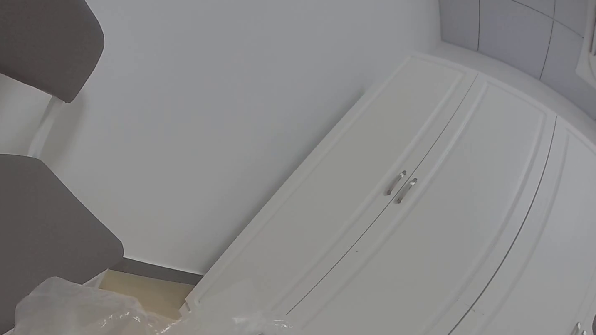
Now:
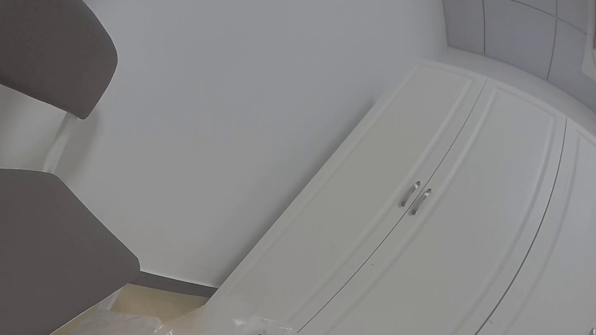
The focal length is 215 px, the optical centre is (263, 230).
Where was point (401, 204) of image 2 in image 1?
[387, 193]
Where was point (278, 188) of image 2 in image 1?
[265, 175]
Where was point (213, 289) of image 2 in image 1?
[199, 276]
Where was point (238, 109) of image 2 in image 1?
[225, 95]
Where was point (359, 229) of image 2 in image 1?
[344, 217]
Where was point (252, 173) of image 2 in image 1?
[238, 161]
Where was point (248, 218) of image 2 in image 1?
[234, 206]
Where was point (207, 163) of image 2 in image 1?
[193, 150]
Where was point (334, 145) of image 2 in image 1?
[322, 134]
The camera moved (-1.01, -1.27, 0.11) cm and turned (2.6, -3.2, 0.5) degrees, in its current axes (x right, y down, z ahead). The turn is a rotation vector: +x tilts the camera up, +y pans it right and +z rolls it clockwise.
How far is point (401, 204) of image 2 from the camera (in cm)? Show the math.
Same point in image 1: (387, 193)
Lens distortion: too large to triangulate
Estimated depth ≈ 63.7 cm
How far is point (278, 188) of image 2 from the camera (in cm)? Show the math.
Same point in image 1: (265, 175)
Lens distortion: small
Corrected for the turn = (265, 175) rotated by (-2.6, 3.2, -0.5) degrees = (277, 185)
Disparity in y = 185 - 188 = -3 px, too small to triangulate
Estimated depth ≈ 109.1 cm
